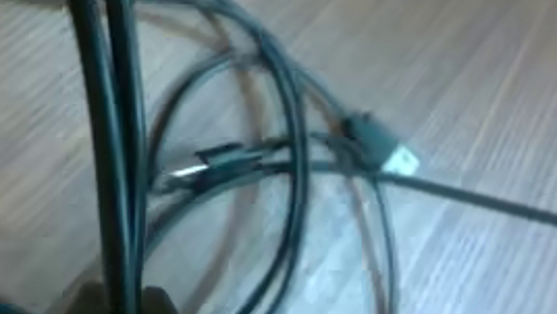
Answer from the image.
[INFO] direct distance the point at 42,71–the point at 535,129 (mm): 264
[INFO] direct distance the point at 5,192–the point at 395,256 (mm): 157
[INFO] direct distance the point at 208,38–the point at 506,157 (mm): 174
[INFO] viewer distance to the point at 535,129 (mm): 366
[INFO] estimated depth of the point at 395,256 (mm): 275
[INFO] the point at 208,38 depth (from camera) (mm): 230
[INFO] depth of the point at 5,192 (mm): 171
